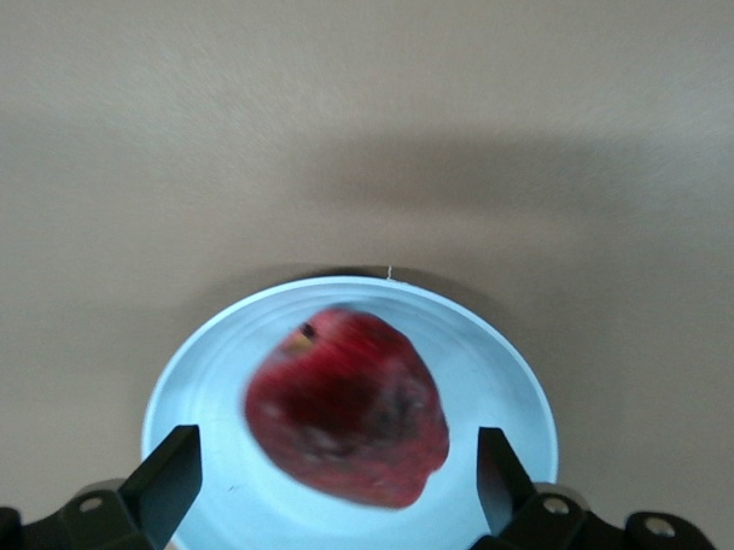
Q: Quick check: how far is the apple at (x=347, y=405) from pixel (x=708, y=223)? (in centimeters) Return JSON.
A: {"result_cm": 18.6}
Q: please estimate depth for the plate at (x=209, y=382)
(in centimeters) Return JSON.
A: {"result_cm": 23.0}
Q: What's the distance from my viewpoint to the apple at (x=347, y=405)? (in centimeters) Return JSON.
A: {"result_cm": 19.8}
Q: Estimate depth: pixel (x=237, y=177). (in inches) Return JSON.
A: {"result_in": 8.4}
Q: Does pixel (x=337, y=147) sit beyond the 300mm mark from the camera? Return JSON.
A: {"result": false}
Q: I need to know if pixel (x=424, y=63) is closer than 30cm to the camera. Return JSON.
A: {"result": true}
